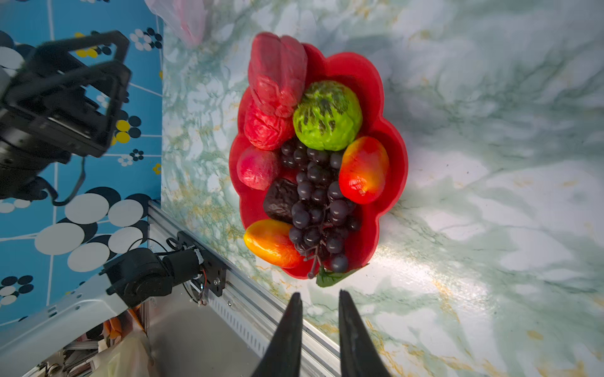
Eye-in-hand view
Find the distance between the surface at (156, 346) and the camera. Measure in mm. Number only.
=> 680
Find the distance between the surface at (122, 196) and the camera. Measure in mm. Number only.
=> 596
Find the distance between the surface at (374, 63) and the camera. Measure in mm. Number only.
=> 239
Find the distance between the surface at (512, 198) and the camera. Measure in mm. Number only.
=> 182
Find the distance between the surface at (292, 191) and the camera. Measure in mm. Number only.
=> 266
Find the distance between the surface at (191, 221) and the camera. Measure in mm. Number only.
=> 509
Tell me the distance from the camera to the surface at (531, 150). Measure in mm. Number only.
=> 174
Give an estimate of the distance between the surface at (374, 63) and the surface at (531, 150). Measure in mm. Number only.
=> 165
